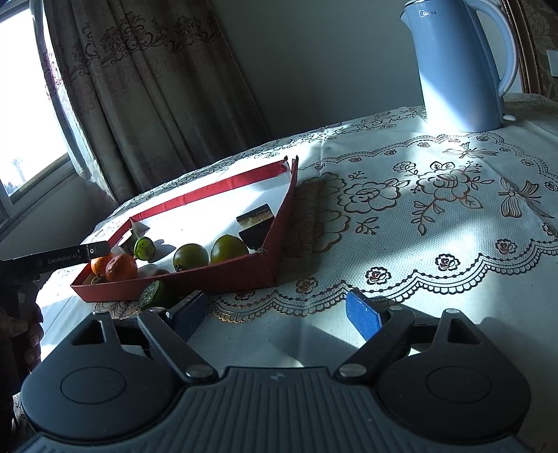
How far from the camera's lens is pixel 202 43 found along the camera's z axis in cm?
99.0

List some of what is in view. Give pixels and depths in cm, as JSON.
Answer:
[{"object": "tablecloth", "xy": [436, 227], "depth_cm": 18.4}, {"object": "green cut fruit", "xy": [152, 294], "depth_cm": 19.5}]

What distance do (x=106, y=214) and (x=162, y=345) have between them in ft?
3.200

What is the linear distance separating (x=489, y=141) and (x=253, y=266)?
358 millimetres

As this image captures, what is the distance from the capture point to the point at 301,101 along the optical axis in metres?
1.123

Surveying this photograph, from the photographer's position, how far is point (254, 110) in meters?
1.249

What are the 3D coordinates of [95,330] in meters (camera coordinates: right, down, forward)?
(-0.065, 0.035, 0.072)

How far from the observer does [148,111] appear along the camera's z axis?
32.54 inches

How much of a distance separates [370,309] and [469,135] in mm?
365

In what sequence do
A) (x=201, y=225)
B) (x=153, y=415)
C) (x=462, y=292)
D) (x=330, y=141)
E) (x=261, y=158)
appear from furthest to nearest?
(x=261, y=158)
(x=330, y=141)
(x=201, y=225)
(x=462, y=292)
(x=153, y=415)

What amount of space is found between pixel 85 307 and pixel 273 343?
0.995 feet

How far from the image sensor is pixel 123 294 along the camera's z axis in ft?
0.813

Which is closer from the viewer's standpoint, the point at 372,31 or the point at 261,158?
the point at 261,158

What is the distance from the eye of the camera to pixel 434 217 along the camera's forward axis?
19.2 cm

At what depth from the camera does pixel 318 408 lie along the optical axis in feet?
0.146

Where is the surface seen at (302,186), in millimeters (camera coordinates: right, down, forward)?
(34, -58, 329)

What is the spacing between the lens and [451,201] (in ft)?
0.655

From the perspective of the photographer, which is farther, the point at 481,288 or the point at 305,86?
the point at 305,86
